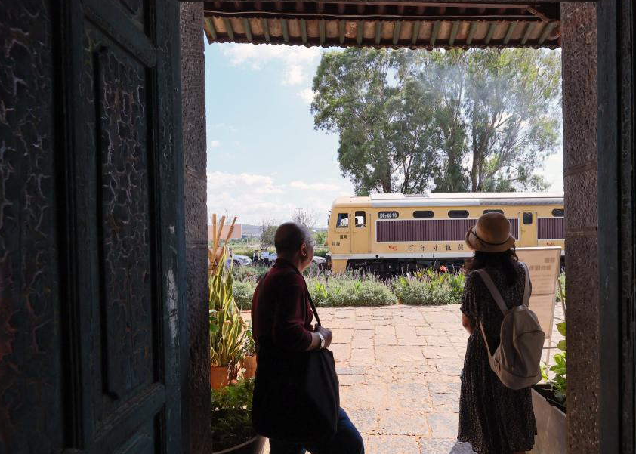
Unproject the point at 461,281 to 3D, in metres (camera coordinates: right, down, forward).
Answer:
(3.47, 1.31, 9.78)

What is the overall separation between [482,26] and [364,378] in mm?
3593

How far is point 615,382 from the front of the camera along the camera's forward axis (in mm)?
1246

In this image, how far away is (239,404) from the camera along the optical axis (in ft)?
8.00

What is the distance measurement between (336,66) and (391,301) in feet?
47.1

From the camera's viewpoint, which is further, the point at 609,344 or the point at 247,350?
the point at 247,350

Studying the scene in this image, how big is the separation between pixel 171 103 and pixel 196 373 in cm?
105

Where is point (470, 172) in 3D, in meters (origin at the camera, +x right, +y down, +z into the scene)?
(7.46, -2.64, 19.88)

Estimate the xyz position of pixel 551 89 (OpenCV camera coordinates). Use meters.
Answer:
(10.67, -6.26, 18.48)

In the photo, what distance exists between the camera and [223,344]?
363 centimetres

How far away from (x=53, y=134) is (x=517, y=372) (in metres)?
2.04

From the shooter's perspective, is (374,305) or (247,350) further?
(374,305)

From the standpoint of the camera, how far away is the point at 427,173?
2001 cm

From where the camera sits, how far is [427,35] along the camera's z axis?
3043 mm

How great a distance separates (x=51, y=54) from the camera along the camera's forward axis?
0.82 meters

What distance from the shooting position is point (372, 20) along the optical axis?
2617mm

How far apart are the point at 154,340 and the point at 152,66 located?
0.76 metres

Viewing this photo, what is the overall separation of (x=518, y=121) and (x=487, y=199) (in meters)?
8.42

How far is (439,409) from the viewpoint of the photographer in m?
3.71

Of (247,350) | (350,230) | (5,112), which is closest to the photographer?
(5,112)

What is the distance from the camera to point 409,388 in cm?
424

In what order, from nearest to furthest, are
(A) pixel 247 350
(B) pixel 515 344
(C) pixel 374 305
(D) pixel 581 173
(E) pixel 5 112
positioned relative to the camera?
(E) pixel 5 112 → (D) pixel 581 173 → (B) pixel 515 344 → (A) pixel 247 350 → (C) pixel 374 305
